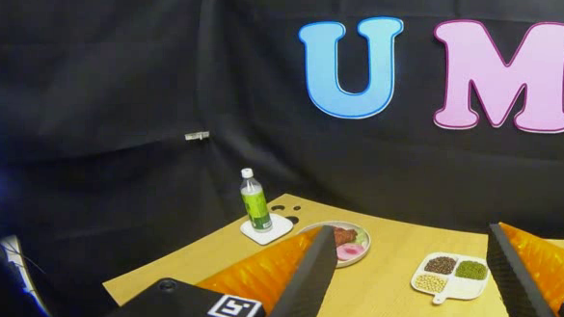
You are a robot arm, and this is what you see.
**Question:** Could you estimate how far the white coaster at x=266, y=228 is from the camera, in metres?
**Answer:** approximately 0.927 m

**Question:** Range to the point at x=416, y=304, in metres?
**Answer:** approximately 0.530 m

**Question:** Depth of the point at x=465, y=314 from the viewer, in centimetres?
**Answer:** approximately 45.7 cm

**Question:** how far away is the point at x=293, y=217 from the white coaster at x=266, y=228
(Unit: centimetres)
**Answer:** approximately 12.8 cm

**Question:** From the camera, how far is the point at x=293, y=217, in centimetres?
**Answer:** approximately 102.1 cm

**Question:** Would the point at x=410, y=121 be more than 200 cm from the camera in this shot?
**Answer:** no

